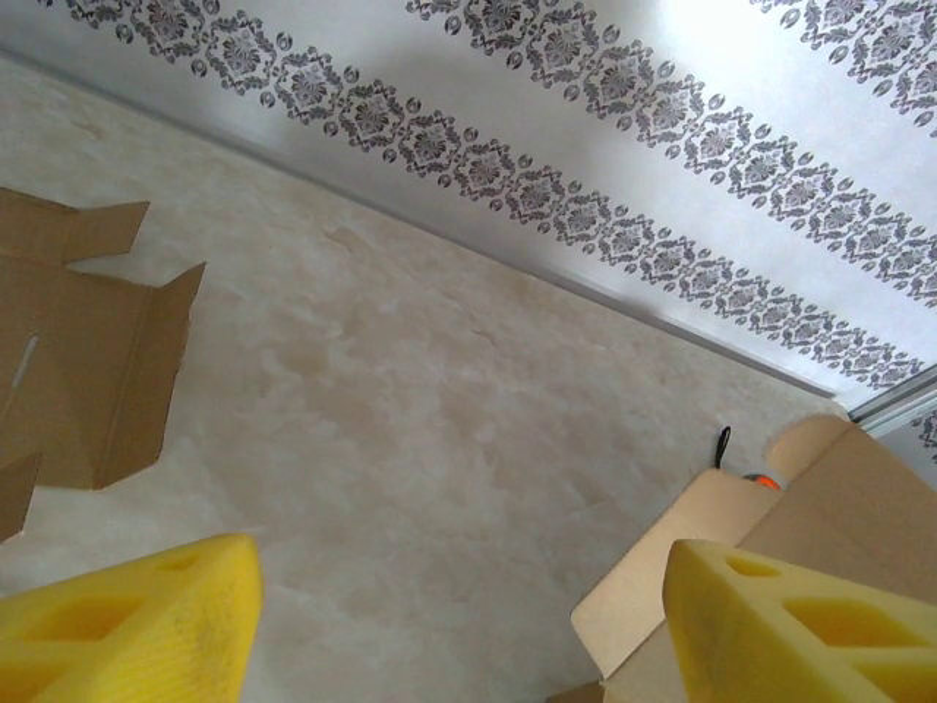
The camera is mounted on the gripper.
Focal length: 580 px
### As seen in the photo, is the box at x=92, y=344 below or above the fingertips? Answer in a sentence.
In the photo, the box at x=92, y=344 is above the fingertips.

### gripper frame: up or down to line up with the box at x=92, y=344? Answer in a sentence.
Shift down.

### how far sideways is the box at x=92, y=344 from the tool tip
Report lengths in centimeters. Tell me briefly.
About 22.9 cm left, I think.

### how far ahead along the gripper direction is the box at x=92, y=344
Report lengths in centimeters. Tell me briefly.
Estimated 25.0 cm.

